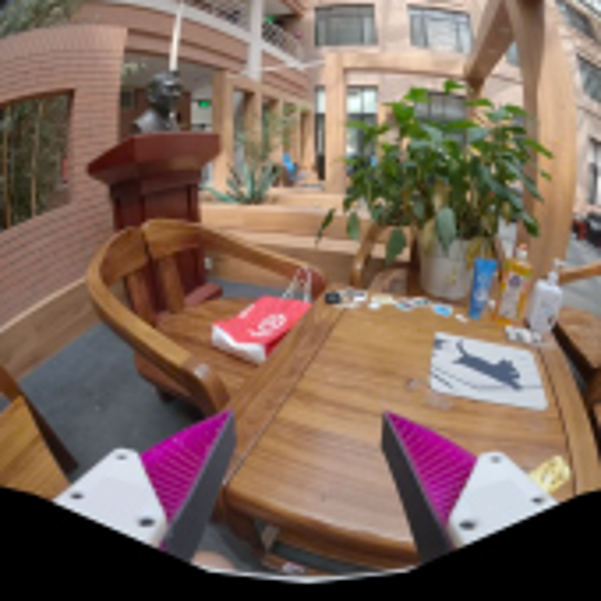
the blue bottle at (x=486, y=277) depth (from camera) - 27 inches
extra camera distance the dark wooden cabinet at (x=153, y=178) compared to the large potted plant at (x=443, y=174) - 15 inches
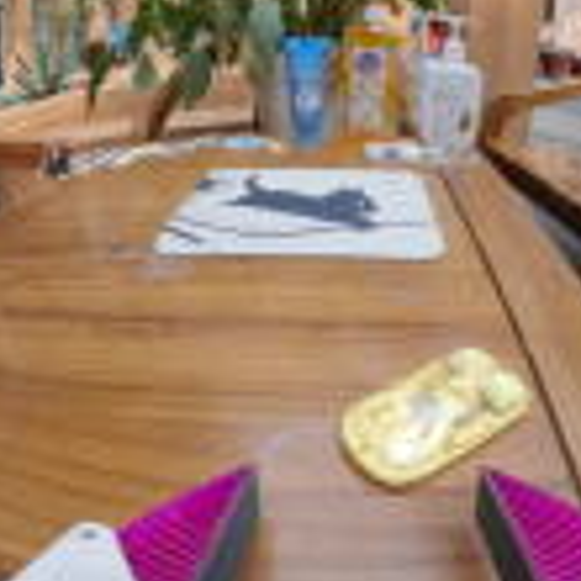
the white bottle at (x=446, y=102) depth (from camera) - 23 inches
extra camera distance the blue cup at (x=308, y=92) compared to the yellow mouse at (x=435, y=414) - 15 inches
